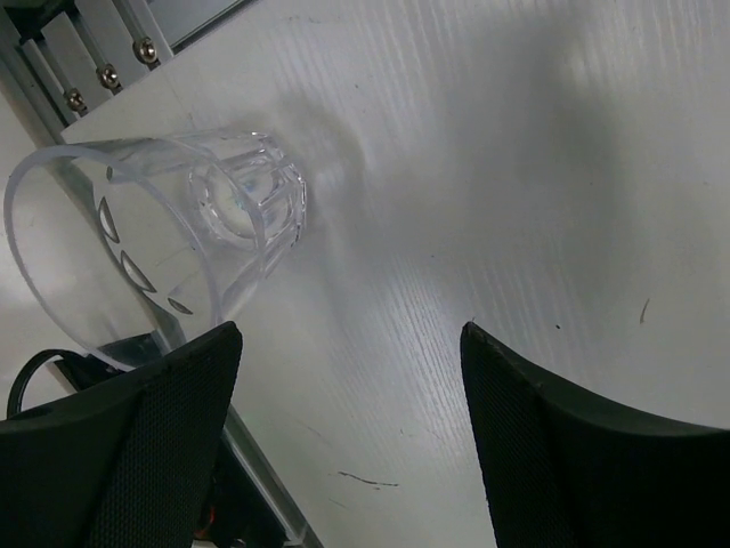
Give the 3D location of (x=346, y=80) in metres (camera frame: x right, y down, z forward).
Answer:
(-0.008, -0.080, 0.181)

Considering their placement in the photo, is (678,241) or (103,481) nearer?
(103,481)

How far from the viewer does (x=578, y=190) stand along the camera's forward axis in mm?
174

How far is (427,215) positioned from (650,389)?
5.11 inches

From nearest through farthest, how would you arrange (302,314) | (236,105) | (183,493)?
(183,493) < (236,105) < (302,314)

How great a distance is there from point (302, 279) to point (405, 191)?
73 mm

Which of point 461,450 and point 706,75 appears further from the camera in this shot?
point 461,450

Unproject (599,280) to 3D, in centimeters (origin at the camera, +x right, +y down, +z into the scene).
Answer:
(9.8, 0.1, 18.7)

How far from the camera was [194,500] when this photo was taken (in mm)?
109

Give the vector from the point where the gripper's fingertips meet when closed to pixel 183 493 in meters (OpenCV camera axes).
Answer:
(-0.036, 0.033, -0.047)

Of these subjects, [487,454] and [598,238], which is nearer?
[487,454]

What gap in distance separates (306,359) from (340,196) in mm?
101

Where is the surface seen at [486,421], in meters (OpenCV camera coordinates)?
(0.031, 0.036, 0.114)

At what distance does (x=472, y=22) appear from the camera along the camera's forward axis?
159 millimetres

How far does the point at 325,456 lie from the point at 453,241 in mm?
174

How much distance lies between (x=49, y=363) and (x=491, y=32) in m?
0.36

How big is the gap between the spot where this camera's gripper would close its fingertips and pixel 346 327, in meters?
0.09

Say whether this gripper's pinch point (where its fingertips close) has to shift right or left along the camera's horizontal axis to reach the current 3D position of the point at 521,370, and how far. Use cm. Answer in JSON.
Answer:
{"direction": "right", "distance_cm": 4.1}

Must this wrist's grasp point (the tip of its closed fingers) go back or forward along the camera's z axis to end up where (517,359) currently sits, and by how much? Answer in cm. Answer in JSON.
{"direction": "back", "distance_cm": 4.1}

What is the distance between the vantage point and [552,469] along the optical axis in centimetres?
7.4

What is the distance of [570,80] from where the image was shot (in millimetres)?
158

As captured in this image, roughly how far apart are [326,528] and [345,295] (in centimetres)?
20.2

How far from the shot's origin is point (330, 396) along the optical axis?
26.5cm

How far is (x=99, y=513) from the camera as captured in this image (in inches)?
2.82

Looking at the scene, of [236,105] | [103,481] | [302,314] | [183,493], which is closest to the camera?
[103,481]

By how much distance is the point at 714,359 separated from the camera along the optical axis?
0.616ft

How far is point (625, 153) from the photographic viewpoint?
0.537 feet
